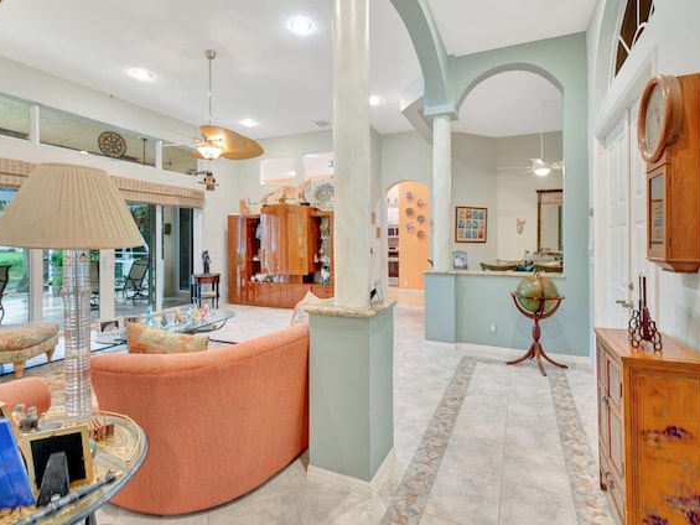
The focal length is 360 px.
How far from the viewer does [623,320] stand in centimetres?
277

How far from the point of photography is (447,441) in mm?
2353

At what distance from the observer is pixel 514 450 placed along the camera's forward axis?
2.24 m

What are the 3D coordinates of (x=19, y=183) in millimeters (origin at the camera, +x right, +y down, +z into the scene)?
(-4286, -1019, 4823)

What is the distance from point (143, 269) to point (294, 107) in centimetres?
402

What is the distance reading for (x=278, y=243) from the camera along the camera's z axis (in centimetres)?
718

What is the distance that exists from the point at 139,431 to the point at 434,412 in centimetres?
208

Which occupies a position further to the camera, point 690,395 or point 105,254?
point 105,254

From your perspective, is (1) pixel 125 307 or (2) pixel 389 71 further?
(1) pixel 125 307

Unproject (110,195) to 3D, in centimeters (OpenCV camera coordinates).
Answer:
(-89, -25, 137)

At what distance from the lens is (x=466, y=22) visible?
12.1 feet

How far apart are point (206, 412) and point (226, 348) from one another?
30 centimetres

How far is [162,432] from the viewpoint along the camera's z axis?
5.43 feet

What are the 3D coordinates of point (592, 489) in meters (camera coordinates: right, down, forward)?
(1.26, 1.18, 1.86)

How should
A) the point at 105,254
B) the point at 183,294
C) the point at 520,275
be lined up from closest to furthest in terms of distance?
the point at 520,275, the point at 105,254, the point at 183,294

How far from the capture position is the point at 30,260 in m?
5.06

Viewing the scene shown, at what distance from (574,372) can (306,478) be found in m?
2.92

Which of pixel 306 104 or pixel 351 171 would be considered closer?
pixel 351 171

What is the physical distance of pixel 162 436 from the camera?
5.44 feet

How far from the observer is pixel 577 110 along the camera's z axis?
3713 mm

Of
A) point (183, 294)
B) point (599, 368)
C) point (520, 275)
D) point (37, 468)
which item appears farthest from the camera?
point (183, 294)

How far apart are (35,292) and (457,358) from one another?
5640mm

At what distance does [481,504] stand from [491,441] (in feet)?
2.05
